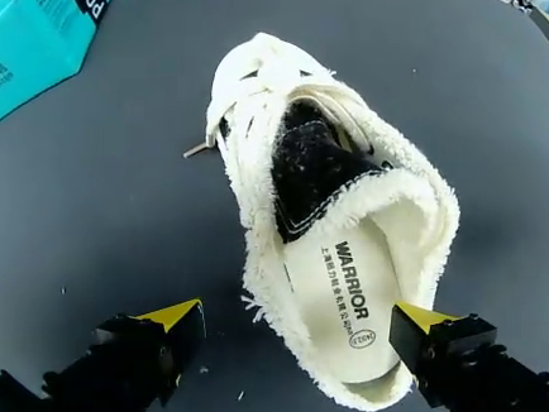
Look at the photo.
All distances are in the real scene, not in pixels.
Q: how far between pixel x=512, y=297 and pixel x=391, y=60
Tell me briefly.
A: That's roughly 26.2 centimetres.
Q: Depth of pixel x=406, y=132 from the viewer? Tell me briefly.
A: That's 20.0 centimetres.
Q: What's the depth to pixel x=219, y=177? Tell me briefly.
A: 19.6 centimetres, roughly.
